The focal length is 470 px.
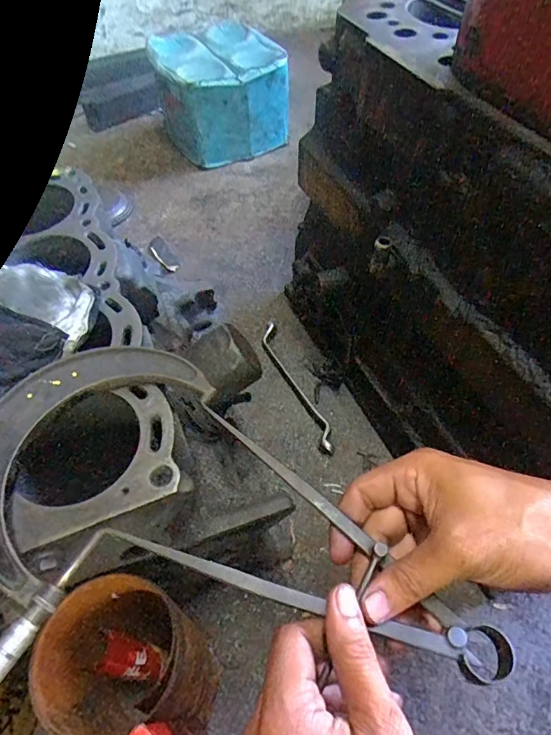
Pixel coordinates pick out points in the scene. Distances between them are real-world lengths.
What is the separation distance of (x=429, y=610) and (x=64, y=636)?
0.850ft

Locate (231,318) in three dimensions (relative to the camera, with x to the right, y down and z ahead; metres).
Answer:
(-0.068, -0.076, 0.727)

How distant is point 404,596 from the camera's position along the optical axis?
242 mm

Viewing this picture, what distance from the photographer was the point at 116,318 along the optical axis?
1.249 ft

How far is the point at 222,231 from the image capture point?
2.836ft

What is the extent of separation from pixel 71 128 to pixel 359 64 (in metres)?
0.867

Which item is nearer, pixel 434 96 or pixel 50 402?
pixel 50 402

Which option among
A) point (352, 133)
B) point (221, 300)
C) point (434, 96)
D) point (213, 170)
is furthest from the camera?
point (213, 170)

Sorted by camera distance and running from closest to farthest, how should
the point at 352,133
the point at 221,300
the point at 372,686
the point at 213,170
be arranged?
the point at 372,686, the point at 352,133, the point at 221,300, the point at 213,170

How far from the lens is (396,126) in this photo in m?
0.416

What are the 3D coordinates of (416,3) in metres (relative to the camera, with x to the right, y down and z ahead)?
(0.137, -0.354, 0.460)

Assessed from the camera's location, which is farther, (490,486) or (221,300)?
(221,300)

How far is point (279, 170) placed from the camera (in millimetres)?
982

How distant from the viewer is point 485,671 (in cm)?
23.5

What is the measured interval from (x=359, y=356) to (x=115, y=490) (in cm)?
37.3

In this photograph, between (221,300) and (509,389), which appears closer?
(509,389)

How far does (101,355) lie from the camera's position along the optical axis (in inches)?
13.56

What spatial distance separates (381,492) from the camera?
277 millimetres

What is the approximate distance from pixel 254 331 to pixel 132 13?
3.386ft

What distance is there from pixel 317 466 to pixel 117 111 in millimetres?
979

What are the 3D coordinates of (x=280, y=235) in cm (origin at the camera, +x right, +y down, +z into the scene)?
(1.0, -23.8, 85.6)

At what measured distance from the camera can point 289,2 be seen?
1.338m

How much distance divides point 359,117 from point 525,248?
0.220m
